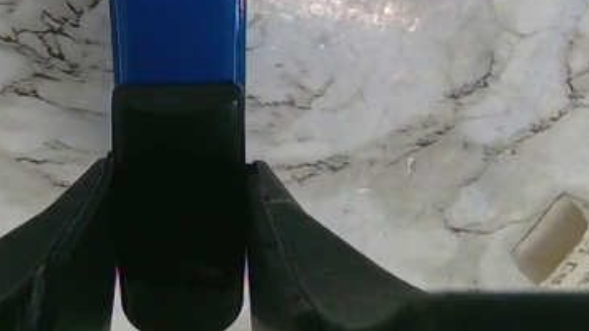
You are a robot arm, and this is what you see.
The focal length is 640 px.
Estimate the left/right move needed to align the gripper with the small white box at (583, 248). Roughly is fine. 5in right
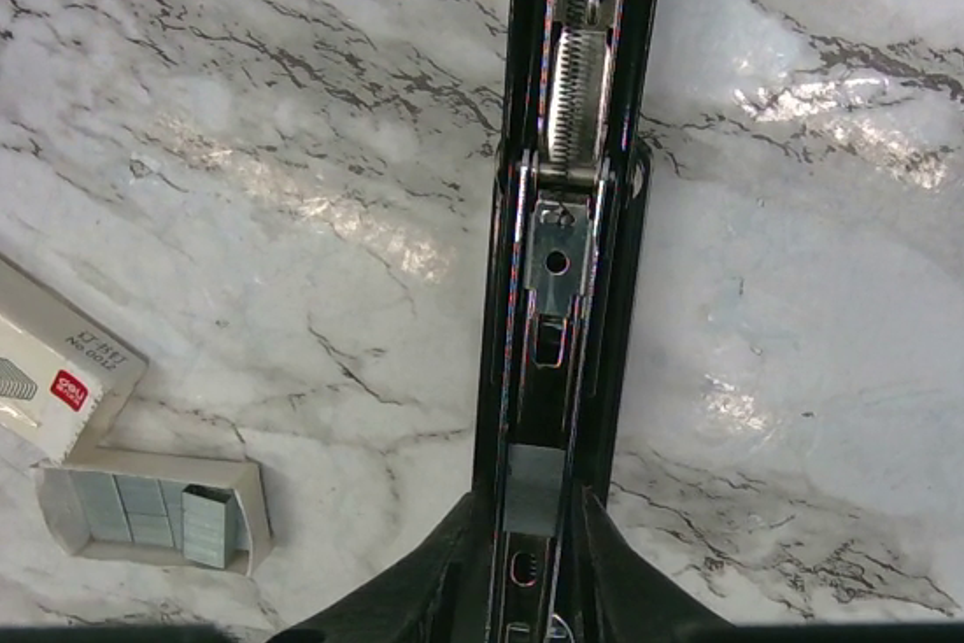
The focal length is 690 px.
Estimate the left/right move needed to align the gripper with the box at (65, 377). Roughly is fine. 4in left
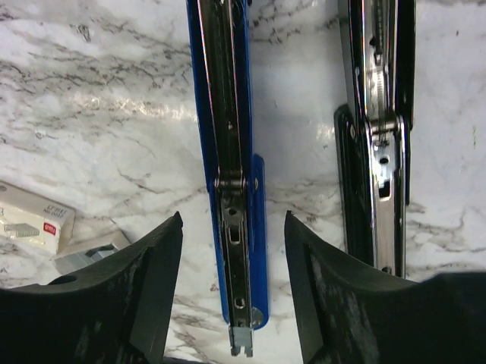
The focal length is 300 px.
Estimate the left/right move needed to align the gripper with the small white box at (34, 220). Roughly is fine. 5in left
